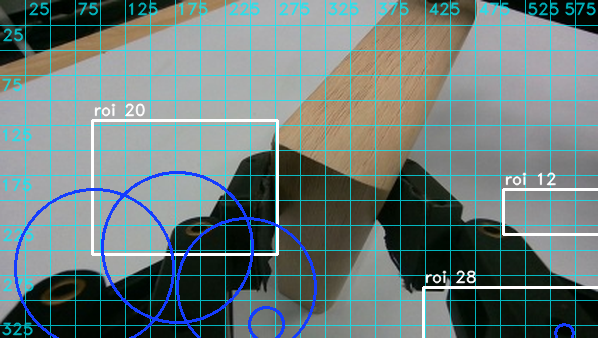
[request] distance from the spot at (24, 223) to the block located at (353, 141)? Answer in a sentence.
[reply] The distance of the spot at (24, 223) from the block located at (353, 141) is about 229 mm.
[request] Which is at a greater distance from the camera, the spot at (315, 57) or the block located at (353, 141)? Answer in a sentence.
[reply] Of the spot at (315, 57) and the block located at (353, 141), the more distant from the viewpoint is the spot at (315, 57).
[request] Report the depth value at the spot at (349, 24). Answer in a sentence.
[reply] In camera coordinates, the spot at (349, 24) has a depth of 363 mm.
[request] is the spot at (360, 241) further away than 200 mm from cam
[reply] Nope.
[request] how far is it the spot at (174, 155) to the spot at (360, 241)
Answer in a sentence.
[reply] Measured point to point, the spot at (174, 155) and the spot at (360, 241) are 183 mm apart.
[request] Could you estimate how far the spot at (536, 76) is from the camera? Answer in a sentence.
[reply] The camera's distance to the spot at (536, 76) comes out to 298 mm.
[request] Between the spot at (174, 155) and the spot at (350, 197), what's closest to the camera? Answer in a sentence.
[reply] Of the spot at (350, 197) and the spot at (174, 155), the one nearer the lens is the spot at (350, 197).
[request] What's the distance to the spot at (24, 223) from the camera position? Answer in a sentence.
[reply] The camera's distance to the spot at (24, 223) comes out to 196 mm.
